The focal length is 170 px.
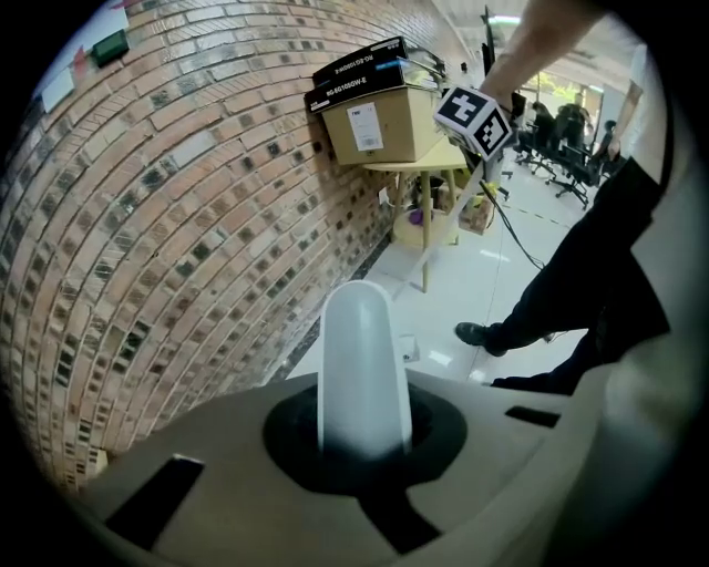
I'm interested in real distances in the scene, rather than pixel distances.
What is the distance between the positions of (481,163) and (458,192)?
0.964 metres

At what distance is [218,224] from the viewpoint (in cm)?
39.1

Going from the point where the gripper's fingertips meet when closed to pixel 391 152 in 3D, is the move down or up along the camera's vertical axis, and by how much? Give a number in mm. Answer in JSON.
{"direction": "up", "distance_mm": 471}

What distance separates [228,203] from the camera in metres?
0.391

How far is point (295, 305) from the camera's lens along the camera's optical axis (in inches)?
29.52

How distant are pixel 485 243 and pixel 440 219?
1.615ft

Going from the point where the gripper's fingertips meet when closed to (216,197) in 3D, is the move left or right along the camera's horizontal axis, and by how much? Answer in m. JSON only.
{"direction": "left", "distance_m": 0.398}

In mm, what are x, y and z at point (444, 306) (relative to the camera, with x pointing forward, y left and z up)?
(869, -497, -149)

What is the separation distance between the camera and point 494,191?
2.892 feet

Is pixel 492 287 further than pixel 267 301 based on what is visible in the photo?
Yes

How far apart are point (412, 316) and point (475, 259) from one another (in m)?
0.608

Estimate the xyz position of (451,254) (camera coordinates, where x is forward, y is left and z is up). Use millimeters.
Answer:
(1066, -662, 179)

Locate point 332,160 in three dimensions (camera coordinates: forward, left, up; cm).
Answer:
(61.4, 9.9, 50.7)

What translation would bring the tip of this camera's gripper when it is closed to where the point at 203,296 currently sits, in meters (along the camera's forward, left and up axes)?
(0.302, 0.485, 0.002)

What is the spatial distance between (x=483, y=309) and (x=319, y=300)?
0.909m

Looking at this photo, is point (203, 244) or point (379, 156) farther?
point (379, 156)

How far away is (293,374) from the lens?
834mm

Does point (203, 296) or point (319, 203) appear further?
point (319, 203)

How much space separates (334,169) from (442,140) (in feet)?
1.789

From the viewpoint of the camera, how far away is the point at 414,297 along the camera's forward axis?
0.953 metres

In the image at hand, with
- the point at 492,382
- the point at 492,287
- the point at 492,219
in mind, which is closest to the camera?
the point at 492,382

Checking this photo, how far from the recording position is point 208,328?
0.449 meters

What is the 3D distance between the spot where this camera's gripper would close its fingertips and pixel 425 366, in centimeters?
77.8

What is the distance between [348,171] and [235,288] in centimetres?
69.2

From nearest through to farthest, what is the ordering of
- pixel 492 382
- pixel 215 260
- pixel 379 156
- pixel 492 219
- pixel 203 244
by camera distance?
pixel 203 244
pixel 215 260
pixel 379 156
pixel 492 382
pixel 492 219

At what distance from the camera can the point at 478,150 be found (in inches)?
6.45

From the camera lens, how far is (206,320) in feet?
1.434
